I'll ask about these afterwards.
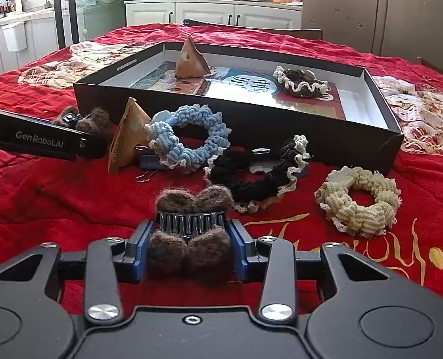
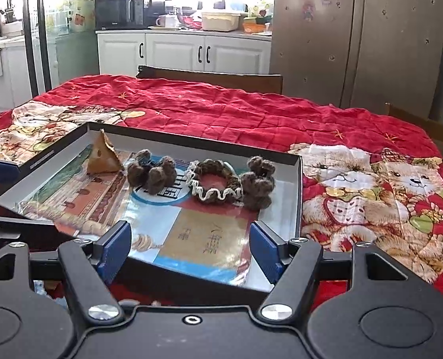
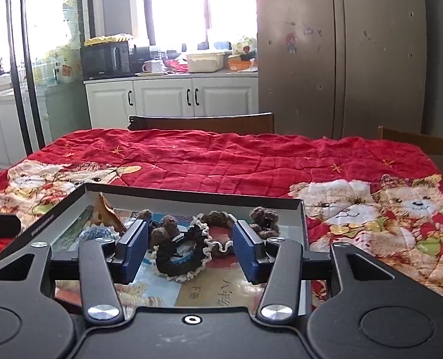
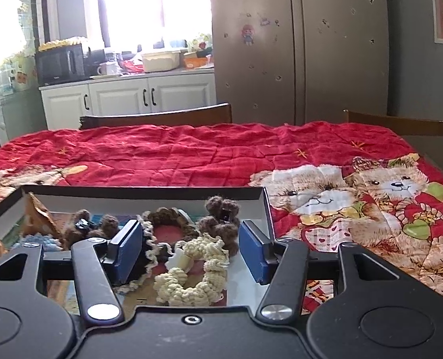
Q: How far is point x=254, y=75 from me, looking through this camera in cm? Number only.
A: 135.9
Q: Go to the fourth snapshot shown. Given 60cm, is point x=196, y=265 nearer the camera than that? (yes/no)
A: Yes.
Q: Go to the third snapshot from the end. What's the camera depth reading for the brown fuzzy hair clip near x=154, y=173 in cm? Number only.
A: 32.4
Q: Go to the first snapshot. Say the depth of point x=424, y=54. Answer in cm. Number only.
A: 116.6
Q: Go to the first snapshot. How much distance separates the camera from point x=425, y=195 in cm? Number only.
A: 20.8
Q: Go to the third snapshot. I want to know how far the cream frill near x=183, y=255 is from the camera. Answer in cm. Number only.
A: 29.9
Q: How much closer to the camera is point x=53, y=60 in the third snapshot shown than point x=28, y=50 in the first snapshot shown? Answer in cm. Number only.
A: 39.4
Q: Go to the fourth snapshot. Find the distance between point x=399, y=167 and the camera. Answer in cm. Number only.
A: 41.7
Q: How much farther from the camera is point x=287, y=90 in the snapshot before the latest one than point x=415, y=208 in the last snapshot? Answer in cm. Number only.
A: 109.0
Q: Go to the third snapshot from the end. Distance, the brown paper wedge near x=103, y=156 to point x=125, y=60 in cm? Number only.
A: 193.7
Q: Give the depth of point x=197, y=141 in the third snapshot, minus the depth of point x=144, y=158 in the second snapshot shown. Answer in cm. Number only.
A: 32.1
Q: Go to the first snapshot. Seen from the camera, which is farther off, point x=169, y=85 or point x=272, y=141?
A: point x=169, y=85
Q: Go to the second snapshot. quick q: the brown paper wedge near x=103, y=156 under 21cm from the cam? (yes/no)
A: No.
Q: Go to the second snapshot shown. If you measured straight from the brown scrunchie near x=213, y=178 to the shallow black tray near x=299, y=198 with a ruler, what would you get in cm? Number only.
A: 11.6
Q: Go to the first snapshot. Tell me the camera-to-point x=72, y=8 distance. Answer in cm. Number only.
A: 158.1
